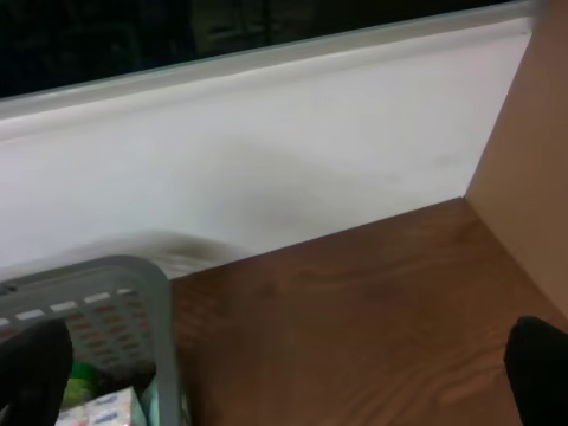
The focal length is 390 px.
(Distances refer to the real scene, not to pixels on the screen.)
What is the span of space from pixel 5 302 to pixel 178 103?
29.4 centimetres

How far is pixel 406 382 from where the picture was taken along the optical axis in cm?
58.1

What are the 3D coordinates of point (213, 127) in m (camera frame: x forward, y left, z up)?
(0.523, 0.095, 0.116)

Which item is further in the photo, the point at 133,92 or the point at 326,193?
the point at 326,193

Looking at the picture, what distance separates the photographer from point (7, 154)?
468 mm

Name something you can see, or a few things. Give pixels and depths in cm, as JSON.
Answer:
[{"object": "white wall", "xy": [275, 154], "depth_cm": 58.8}]

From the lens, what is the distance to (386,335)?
2.074 ft

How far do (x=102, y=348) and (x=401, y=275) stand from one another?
0.50 m

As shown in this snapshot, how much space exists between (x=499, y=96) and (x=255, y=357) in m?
0.60

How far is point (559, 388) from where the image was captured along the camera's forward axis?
77 mm

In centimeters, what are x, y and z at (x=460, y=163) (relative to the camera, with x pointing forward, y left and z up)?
(73.6, -34.6, 9.6)

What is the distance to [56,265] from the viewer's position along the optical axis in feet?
2.05

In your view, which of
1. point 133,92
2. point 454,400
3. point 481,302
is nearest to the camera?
point 133,92

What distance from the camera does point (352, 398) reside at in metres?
0.57

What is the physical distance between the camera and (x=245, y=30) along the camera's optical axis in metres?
1.35

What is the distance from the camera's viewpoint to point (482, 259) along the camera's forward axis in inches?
28.07

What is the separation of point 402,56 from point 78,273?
0.49 meters

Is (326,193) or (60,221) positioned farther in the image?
(326,193)
